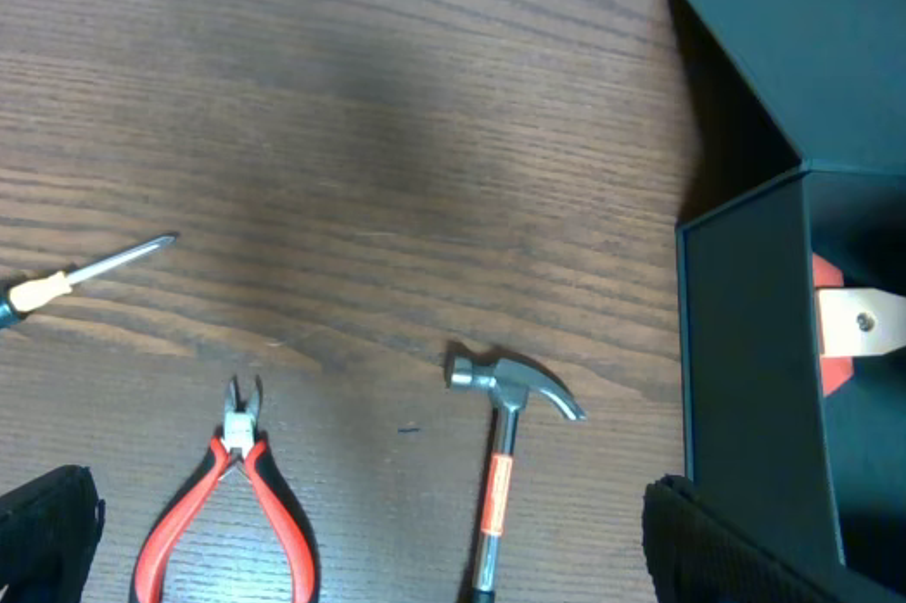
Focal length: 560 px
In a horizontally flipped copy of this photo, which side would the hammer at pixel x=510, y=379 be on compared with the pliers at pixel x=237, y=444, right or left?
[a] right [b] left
b
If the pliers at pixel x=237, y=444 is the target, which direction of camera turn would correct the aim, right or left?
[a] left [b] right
a
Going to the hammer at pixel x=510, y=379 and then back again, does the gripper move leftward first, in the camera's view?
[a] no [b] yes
a
